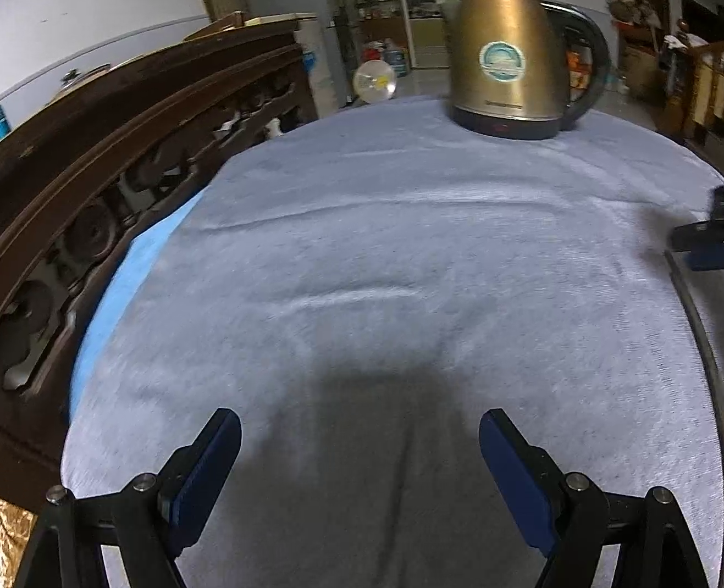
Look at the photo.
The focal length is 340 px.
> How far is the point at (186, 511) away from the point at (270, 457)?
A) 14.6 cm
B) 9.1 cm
B
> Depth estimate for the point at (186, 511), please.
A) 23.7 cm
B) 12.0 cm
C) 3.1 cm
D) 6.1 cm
D
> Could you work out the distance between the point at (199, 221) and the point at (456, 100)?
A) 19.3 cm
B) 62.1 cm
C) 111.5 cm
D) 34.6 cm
D
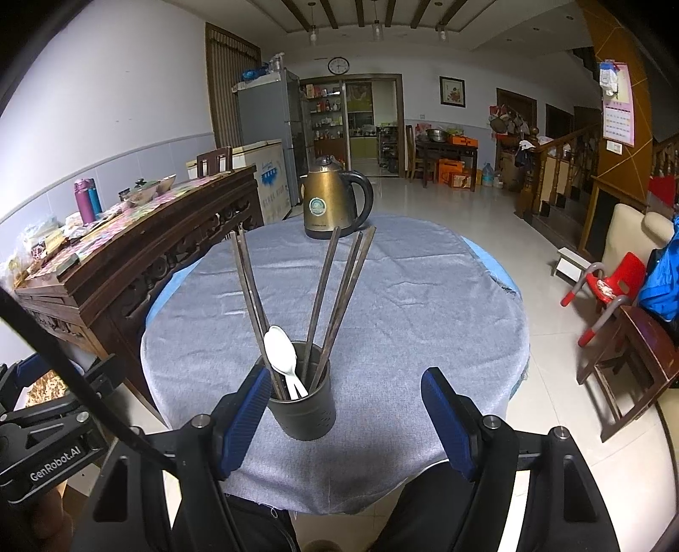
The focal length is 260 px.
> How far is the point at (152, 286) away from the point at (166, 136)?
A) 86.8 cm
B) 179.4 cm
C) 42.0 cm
B
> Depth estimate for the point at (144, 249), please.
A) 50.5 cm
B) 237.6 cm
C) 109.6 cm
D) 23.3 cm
A
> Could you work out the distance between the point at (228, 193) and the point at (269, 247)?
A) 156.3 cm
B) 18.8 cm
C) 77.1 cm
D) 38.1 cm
D
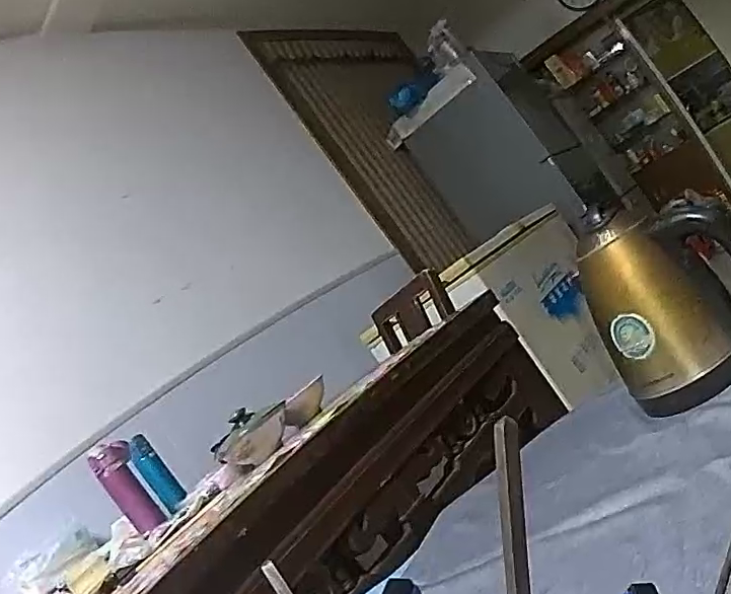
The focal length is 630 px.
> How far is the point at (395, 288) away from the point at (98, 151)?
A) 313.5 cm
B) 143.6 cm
B
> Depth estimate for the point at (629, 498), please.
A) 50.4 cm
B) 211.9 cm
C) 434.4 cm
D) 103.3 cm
A
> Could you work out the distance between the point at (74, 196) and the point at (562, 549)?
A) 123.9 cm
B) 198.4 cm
B
